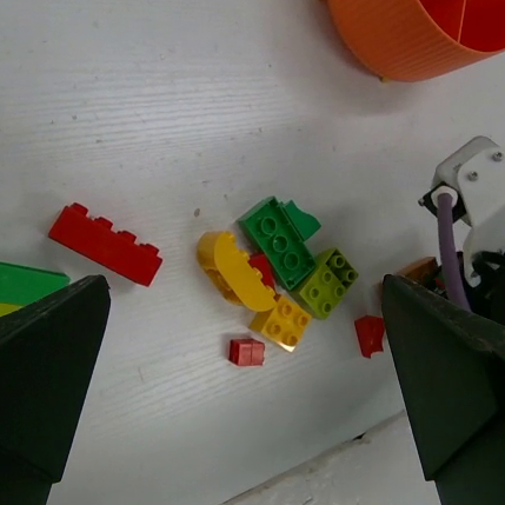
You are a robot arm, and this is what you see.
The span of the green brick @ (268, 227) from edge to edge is 3 centimeters.
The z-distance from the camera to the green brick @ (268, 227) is 34 centimeters.
